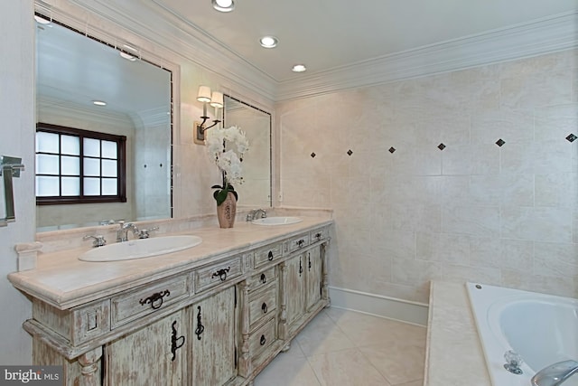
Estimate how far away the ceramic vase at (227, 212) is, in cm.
214.6
